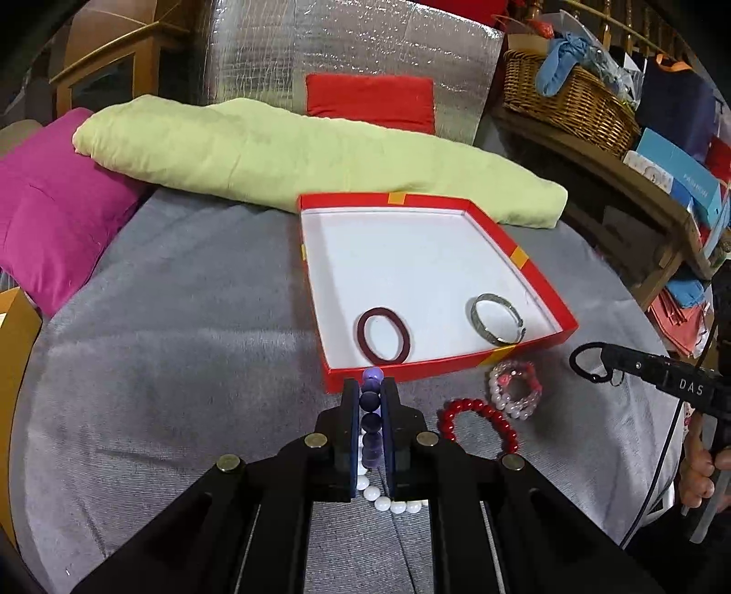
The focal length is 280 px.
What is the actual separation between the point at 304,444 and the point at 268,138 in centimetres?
39.8

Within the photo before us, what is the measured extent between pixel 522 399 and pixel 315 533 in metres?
0.18

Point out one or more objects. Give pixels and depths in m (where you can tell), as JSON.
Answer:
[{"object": "grey cloth", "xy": [182, 365], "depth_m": 0.182}, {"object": "purple bead bracelet", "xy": [371, 411]}]

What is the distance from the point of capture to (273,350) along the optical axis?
0.684 feet

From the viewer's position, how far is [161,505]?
108mm

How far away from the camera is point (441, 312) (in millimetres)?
256

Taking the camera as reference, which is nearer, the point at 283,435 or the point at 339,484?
the point at 339,484

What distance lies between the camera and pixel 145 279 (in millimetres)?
234

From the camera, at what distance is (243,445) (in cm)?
15.3

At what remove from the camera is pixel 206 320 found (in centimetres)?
21.5

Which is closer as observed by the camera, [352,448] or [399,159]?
[352,448]

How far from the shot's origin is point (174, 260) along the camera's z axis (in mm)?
260

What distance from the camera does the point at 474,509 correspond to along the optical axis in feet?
0.17

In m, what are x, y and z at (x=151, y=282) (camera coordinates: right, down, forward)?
(-0.225, -0.033, 0.233)

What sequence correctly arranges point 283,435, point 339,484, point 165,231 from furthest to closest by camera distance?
point 165,231, point 283,435, point 339,484

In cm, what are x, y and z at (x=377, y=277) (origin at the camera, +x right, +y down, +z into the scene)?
(1.2, -3.6, 27.8)

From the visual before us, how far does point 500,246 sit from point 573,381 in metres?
0.21

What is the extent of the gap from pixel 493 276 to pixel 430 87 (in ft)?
2.66
